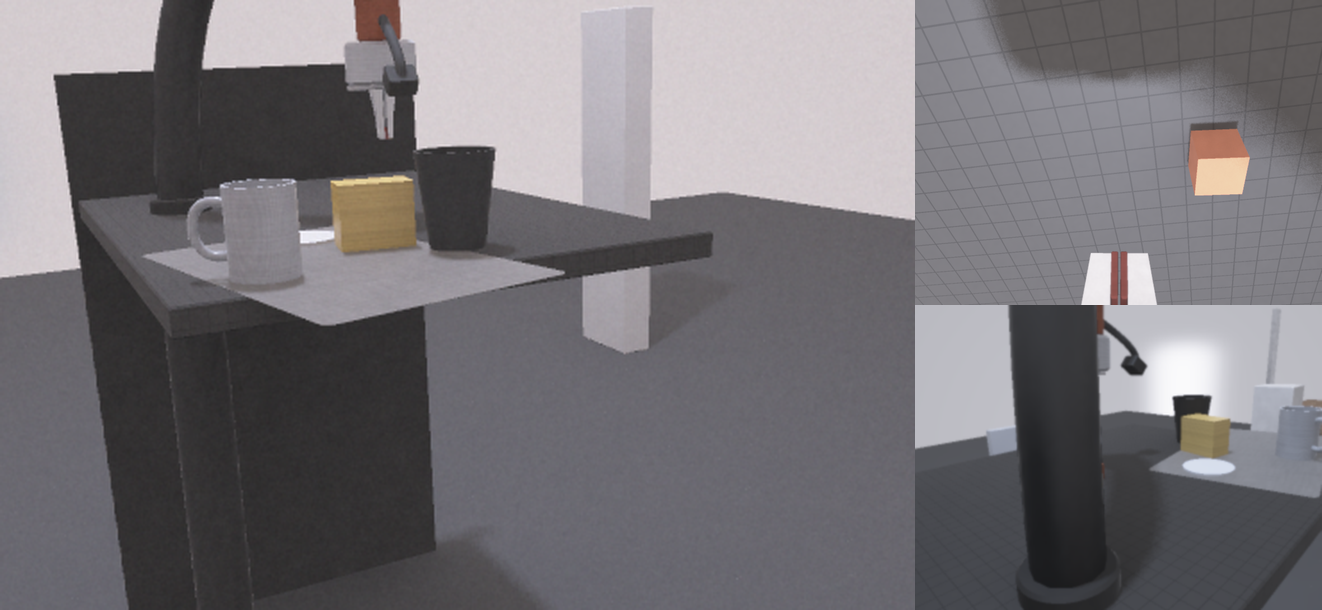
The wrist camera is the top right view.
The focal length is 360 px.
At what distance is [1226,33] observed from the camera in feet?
0.548

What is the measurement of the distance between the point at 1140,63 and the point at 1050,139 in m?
0.070

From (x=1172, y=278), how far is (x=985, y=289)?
0.519 feet

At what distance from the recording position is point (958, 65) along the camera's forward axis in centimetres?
17.9

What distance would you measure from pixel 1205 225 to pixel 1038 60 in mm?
158

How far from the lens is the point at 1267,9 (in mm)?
160

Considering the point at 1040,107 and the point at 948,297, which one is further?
the point at 948,297

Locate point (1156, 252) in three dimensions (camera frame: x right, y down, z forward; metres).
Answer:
(0.029, 0.075, 0.269)

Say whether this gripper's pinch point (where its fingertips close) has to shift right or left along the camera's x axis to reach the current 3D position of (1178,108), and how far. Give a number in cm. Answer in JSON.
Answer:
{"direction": "right", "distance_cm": 3.2}

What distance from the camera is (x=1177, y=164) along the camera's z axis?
0.216 m

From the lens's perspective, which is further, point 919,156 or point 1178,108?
point 919,156

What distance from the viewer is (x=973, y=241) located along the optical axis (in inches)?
10.41

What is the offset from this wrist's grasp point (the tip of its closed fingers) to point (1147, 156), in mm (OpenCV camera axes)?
(17, -33, 103)

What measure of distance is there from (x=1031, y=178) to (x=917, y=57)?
92 millimetres

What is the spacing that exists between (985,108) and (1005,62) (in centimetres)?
3.1

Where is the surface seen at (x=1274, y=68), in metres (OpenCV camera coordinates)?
(0.078, -0.042, 0.177)

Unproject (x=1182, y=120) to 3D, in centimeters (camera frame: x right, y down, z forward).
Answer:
(3.5, -1.8, 19.7)

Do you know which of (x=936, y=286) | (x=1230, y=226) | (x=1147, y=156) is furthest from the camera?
(x=936, y=286)

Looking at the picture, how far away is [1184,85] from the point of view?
184mm

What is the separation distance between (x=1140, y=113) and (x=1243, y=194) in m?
0.092

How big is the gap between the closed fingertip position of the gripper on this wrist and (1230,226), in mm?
161

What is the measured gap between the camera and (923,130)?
0.668 feet

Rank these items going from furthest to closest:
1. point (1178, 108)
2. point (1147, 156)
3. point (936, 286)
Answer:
point (936, 286) > point (1147, 156) > point (1178, 108)

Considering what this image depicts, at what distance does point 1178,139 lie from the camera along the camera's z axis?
0.671 ft

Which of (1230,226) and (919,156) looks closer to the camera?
(919,156)

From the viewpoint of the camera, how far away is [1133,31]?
0.549 feet

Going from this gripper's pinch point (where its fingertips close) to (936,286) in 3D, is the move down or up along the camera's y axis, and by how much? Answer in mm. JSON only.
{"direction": "down", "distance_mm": 79}
